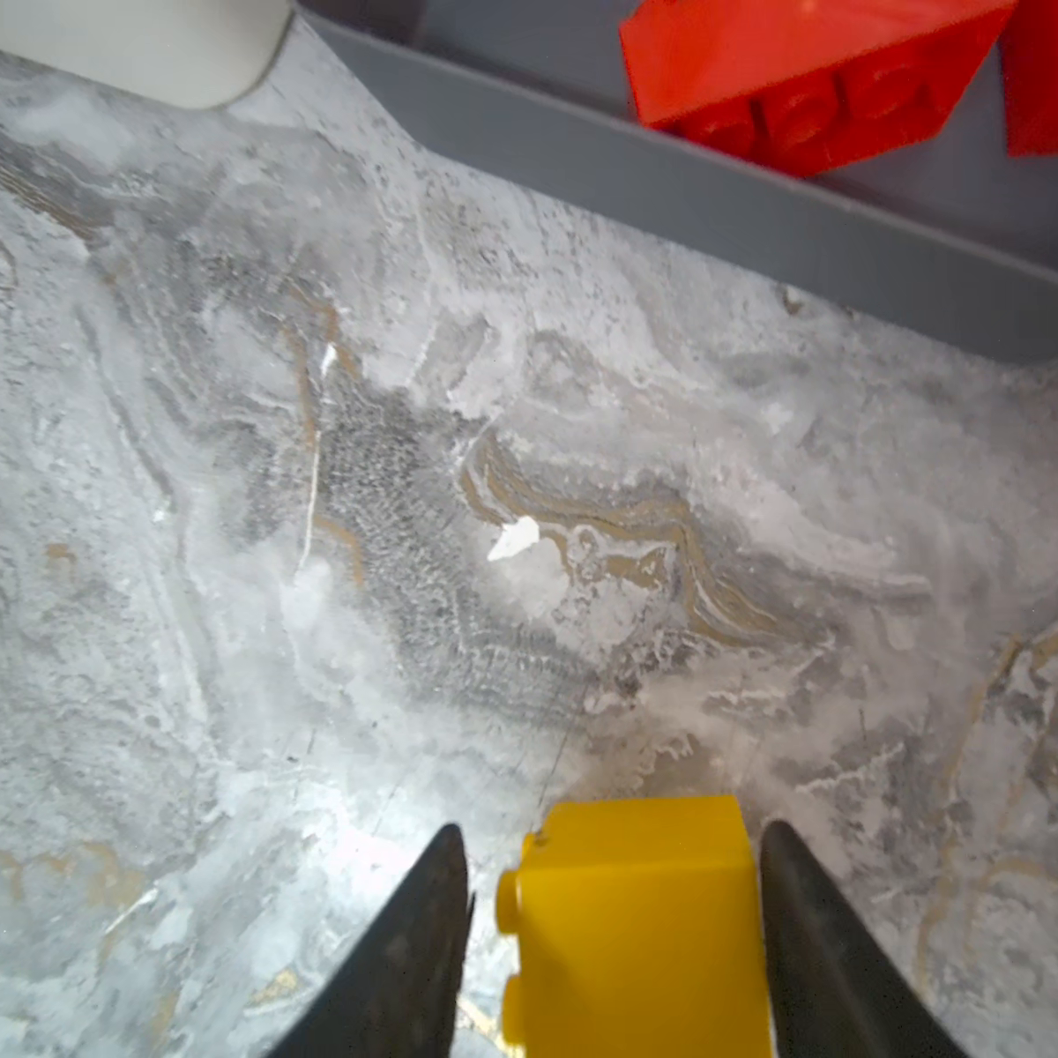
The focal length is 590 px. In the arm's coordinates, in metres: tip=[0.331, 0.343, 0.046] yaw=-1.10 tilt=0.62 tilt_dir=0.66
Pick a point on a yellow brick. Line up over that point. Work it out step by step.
Yellow brick: pixel (637, 923)
Where the gripper would land: (603, 855)
Gap right in the image ≈ 0.006 m
Gap up in the image ≈ -0.009 m
Image right, in the arm's axes = (cos(yaw), sin(yaw)) = (cos(-1.10), sin(-1.10)) = (0.454, -0.891)
Image up, in the arm's axes = (-sin(yaw), cos(yaw)) = (0.891, 0.454)
Move = gap right × image right + gap up × image up = 0.006 × (0.454, -0.891) + (-0.009) × (0.891, 0.454) = (-0.005, -0.009) m
Goal = tip + move = (0.331, 0.343) + (-0.005, -0.009) = (0.326, 0.334) m
Length of the move = √((-0.005)² + (-0.009)²) = 0.010 m
Lined up already (within 0.02 m)? 0.010 < 0.02, so yes
